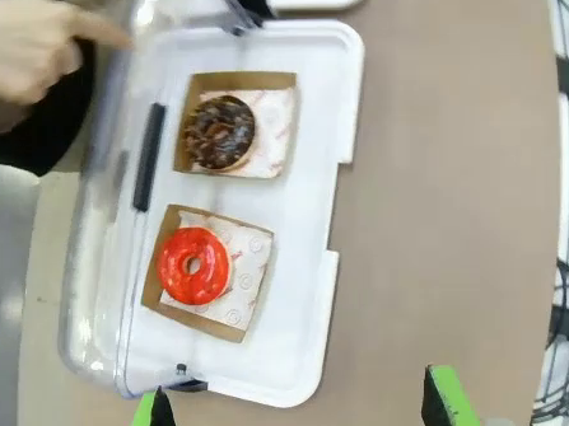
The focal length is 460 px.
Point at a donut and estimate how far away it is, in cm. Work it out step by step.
Location: (195, 267)
Opposite edges: (194, 228), (194, 304)
Apparent size = 304 - 228 = 76 px
True size: about 8.9 cm
Depth = focal length * true size / apparent size = 460 * 8.9 / 76 = 53.9 cm
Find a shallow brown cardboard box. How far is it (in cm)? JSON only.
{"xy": [152, 291], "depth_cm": 54.8}
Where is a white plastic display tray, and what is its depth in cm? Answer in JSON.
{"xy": [274, 369], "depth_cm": 51.9}
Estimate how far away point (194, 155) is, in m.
0.54
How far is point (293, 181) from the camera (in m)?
0.53
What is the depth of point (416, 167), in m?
0.49
